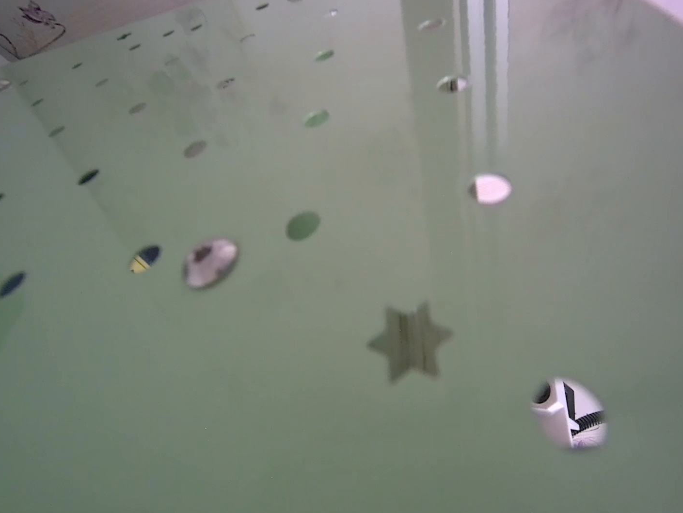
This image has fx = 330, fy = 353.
| pixel (203, 154) distance from lens | 0.081 m |
| depth reading for pixel (97, 187) | 0.086 m |
| line length pixel (203, 154) to pixel (212, 223) | 0.025 m |
| camera range to pixel (212, 223) | 0.064 m |
| pixel (602, 64) camera range | 0.058 m |
| pixel (666, 7)/pixel (515, 109) closer to camera | pixel (515, 109) |
